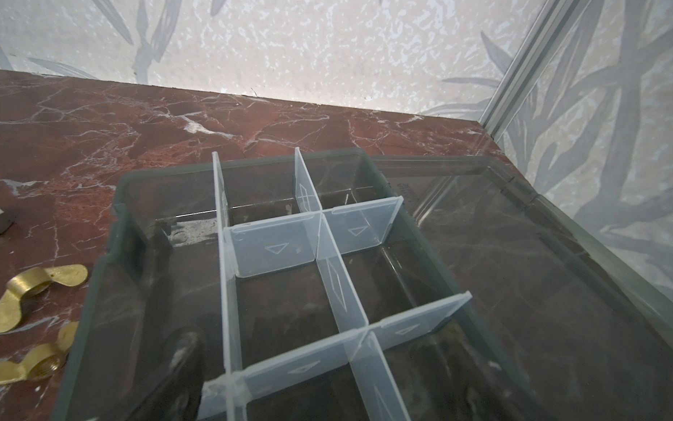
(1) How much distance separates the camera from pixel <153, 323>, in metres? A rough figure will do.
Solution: Approximately 0.15 metres.
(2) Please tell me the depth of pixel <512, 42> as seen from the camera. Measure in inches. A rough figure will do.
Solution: Estimated at 15 inches.
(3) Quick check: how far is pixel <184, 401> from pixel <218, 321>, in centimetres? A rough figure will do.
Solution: 9 centimetres
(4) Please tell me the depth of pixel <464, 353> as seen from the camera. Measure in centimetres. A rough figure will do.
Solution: Roughly 9 centimetres.
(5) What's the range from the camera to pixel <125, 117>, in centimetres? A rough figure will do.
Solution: It's roughly 30 centimetres from the lens.
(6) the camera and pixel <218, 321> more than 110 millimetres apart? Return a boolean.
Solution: true
